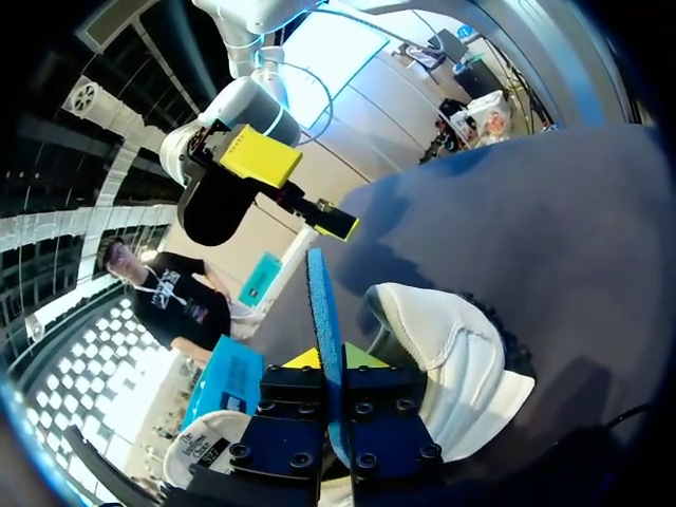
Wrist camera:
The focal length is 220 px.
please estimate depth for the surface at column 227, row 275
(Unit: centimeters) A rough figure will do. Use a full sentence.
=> In this image, the depth of the surface at column 227, row 275 is roughly 215 cm.
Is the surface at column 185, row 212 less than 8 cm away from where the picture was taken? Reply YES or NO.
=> NO
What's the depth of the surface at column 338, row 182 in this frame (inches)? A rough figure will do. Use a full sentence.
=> The surface at column 338, row 182 is at a depth of 80 in.
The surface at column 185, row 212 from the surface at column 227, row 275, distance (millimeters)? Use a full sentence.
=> Taking depth into account, the surface at column 185, row 212 and the surface at column 227, row 275 are 2231 mm apart.
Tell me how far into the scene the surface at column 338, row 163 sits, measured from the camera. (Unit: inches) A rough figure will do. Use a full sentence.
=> The estimated depth of the surface at column 338, row 163 from the camera is 79 in.
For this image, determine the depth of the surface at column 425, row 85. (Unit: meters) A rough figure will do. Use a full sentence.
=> Looking through the camera, the surface at column 425, row 85 is about 1.93 m away.
